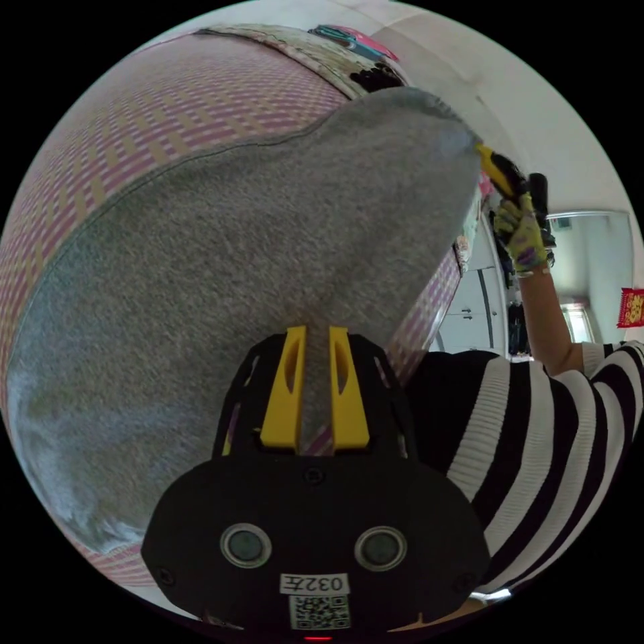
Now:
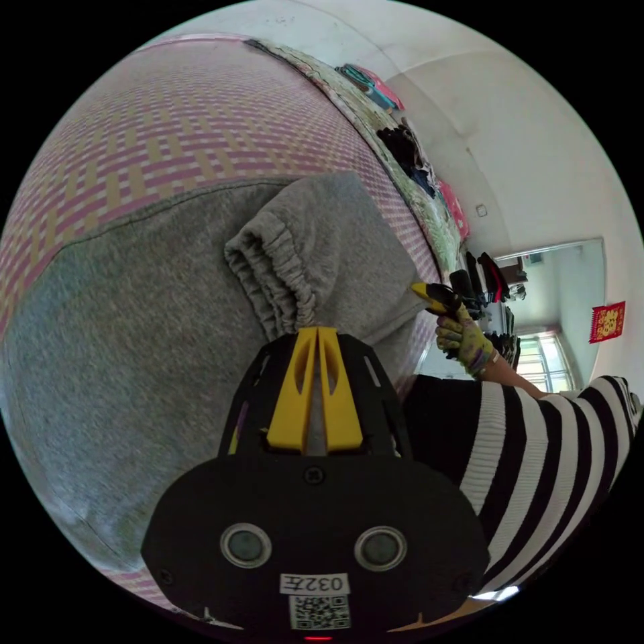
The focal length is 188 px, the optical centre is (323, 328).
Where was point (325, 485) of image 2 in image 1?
on the gripper
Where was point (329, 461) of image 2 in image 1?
on the gripper
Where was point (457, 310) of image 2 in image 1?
moved
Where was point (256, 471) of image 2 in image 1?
on the gripper
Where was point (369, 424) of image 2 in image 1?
on the gripper
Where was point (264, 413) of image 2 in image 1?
on the gripper
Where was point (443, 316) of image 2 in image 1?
moved
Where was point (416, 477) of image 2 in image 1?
on the gripper
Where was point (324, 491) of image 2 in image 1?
on the gripper
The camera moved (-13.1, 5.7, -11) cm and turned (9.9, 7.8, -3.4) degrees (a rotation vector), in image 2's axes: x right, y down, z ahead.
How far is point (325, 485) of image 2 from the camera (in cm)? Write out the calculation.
In image 1: it moves with the camera, so can't triangulate
Estimated depth ≈ 4.3 cm
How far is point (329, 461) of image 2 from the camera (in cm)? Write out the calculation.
In image 1: it moves with the camera, so can't triangulate
Estimated depth ≈ 4.9 cm
